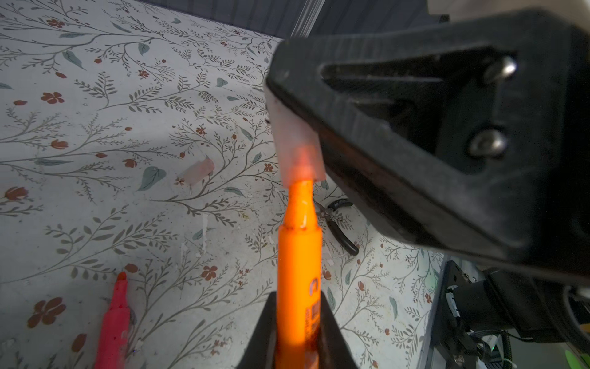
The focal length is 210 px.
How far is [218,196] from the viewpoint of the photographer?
0.249 meters

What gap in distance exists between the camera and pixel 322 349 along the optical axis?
2.37 inches

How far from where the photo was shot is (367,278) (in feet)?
0.974

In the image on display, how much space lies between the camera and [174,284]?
18.2cm

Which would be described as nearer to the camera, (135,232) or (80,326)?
(80,326)

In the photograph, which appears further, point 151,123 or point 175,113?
point 175,113

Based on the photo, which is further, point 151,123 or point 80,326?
point 151,123

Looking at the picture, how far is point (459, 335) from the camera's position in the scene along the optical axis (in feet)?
1.012

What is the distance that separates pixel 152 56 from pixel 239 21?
34.8cm

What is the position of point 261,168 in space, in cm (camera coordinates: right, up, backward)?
(-5.0, 2.2, -31.0)

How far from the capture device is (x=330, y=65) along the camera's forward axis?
0.060m

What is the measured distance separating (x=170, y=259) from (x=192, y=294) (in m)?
0.036

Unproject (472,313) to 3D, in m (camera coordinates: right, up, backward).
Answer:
(0.273, -0.187, -0.317)

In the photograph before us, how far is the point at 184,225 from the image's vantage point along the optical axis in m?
0.212

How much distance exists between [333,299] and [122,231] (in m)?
0.231

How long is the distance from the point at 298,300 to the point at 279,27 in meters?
0.784

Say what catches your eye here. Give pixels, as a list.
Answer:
- translucent pinkish cap (295, 150)

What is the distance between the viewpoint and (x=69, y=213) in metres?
0.172
